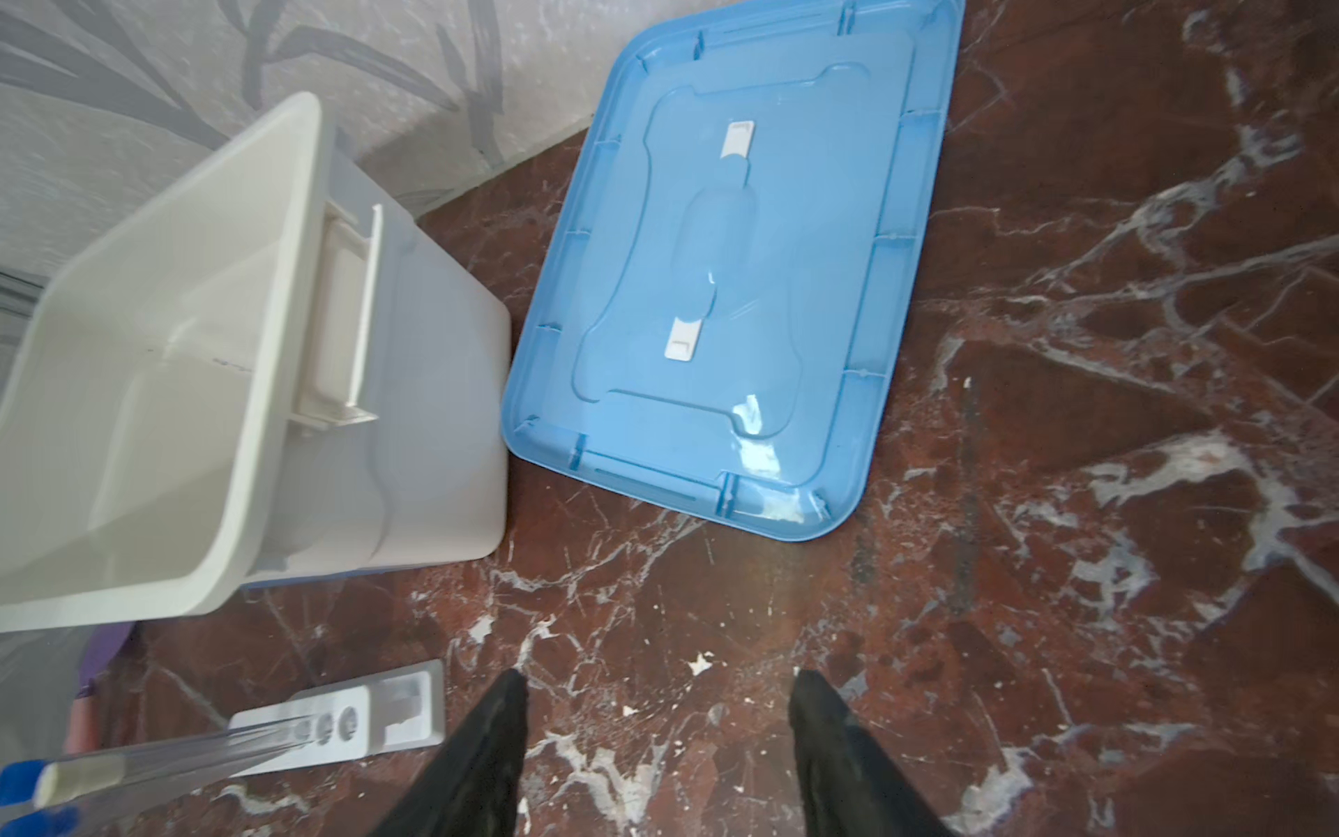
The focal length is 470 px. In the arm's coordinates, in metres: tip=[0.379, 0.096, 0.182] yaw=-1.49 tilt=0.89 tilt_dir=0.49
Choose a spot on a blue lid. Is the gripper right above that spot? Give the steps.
Blue lid: pixel (699, 381)
Spot straight below the gripper: (795, 629)
Error right in the image ≈ -0.043 m
Error up in the image ≈ 0.134 m
Image right, in the arm's axes = (cos(yaw), sin(yaw)) = (cos(-1.49), sin(-1.49)) = (0.081, -0.997)
Image up, in the arm's axes = (-sin(yaw), cos(yaw)) = (0.997, 0.081)
Move = error right × image right + error up × image up = -0.043 × (0.081, -0.997) + 0.134 × (0.997, 0.081) = (0.130, 0.054) m
New position = tip + move = (0.379, 0.096) + (0.130, 0.054) = (0.509, 0.150) m
Length of the move = √(0.130² + 0.054²) = 0.141 m
Lined up (within 0.02 m)? 0.141 ≥ 0.02, so no
